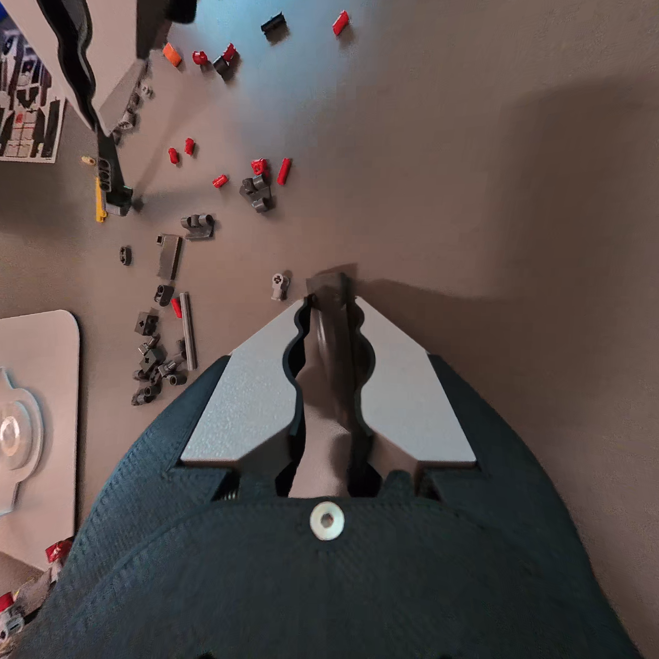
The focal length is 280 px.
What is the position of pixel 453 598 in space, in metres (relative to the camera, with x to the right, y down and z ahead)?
(0.018, 0.040, 0.041)

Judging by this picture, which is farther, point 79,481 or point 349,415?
point 79,481

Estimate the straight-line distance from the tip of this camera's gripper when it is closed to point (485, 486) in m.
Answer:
0.110

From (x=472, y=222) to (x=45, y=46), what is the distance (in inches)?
9.03

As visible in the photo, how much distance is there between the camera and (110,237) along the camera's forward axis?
23.7cm

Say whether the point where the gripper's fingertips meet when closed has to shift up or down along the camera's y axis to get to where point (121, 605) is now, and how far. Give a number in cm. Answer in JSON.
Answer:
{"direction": "down", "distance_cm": 5.6}

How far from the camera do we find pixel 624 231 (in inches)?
4.46

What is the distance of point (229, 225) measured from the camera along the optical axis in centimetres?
19.0

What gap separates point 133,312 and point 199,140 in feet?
0.460

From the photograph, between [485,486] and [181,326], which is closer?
[485,486]

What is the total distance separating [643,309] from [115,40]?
267mm

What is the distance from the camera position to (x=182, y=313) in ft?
0.640

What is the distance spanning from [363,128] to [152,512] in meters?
0.190

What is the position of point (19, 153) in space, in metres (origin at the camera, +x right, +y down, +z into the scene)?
(-0.339, -0.193, 0.302)

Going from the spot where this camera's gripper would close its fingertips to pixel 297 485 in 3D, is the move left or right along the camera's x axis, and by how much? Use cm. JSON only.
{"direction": "left", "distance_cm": 1.9}

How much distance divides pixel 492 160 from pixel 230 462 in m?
0.165

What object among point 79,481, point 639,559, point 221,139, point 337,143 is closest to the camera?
point 639,559

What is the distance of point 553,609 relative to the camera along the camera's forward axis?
4.0 centimetres

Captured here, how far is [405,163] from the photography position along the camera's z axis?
148mm

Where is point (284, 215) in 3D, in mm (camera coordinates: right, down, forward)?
(-28, -72, 174)

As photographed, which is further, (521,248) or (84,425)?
(84,425)

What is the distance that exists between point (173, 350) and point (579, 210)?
0.246m

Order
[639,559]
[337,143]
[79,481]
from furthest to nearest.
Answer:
[79,481] > [337,143] > [639,559]

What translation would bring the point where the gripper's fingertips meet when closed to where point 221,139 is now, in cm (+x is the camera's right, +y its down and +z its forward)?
(-7.7, -11.9, 4.5)

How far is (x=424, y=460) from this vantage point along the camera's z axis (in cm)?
6.2

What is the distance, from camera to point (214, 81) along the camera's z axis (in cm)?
20.2

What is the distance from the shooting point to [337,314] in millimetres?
146
